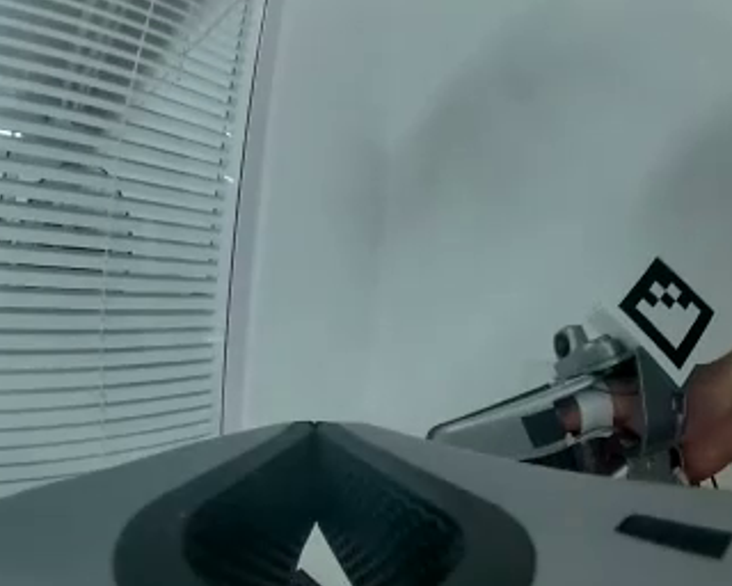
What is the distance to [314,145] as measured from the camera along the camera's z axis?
52.3cm

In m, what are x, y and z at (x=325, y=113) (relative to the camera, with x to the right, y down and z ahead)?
(-0.064, -0.304, 0.531)

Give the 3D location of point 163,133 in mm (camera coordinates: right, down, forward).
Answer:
(-256, -200, 364)

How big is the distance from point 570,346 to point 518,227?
0.33 m

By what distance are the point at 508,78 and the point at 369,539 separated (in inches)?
25.41

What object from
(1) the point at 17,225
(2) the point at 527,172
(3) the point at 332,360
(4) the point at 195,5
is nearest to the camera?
(1) the point at 17,225

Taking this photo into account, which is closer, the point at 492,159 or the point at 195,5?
the point at 195,5

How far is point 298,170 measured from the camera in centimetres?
50.6

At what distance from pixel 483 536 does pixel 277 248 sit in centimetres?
48.0

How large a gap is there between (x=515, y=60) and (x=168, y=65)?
0.55 m

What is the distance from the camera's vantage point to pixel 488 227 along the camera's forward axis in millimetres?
555

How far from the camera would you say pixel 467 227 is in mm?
577

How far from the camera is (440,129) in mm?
592

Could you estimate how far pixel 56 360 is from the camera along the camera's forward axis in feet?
1.01

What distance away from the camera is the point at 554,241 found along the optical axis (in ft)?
1.61

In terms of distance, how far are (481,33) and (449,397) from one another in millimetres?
663

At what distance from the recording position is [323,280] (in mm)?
575

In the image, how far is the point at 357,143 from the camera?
599mm

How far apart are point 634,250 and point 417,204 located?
366 millimetres

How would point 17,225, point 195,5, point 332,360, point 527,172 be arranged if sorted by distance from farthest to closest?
point 332,360 → point 527,172 → point 195,5 → point 17,225

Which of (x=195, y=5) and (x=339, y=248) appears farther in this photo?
(x=339, y=248)

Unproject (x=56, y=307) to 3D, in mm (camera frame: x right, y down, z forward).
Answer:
(-347, 26, 302)

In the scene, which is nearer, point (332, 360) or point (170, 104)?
point (170, 104)
